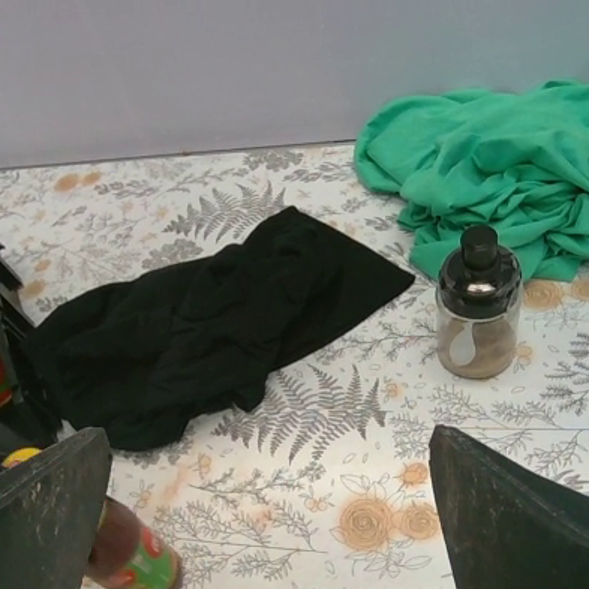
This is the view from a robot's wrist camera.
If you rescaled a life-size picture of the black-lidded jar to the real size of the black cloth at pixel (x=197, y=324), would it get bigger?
yes

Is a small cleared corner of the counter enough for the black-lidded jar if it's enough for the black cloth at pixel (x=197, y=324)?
yes

